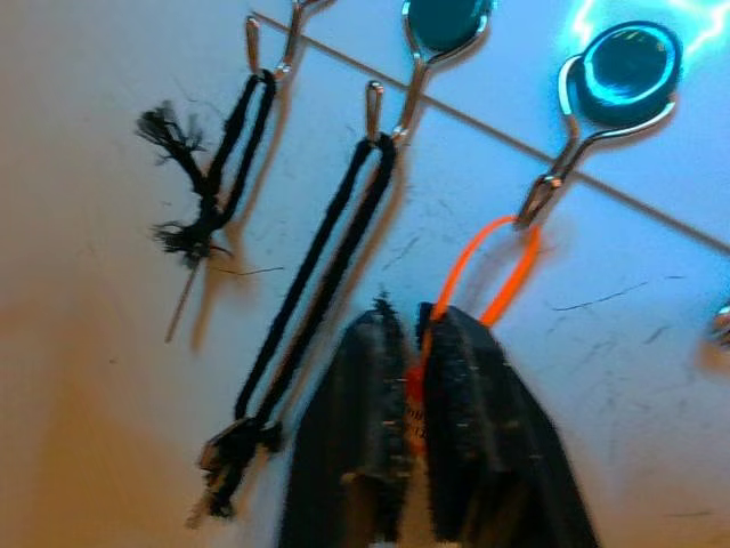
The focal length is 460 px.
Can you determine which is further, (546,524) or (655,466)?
(655,466)

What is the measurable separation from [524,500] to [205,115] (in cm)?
13.7

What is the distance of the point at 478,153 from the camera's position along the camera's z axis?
107 millimetres

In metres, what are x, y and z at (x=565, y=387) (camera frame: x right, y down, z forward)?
(0.043, 0.025, 0.099)

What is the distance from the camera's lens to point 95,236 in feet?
0.584

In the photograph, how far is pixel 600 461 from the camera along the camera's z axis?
0.095 m

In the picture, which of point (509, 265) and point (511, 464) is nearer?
point (511, 464)

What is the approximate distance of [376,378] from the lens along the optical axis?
0.080m

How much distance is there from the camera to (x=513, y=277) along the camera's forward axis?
0.104m

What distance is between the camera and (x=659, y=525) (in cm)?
9.0

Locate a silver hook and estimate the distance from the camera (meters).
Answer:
(560,171), 0.098 meters

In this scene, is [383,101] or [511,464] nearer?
[511,464]

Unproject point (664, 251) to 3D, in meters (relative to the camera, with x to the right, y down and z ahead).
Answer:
(0.059, -0.003, 0.090)

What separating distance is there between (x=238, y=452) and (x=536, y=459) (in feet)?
0.314

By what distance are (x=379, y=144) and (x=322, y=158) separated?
0.060 feet

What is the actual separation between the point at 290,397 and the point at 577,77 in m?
0.109

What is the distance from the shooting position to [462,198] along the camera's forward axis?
10.9 centimetres

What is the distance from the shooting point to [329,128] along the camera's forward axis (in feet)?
0.414
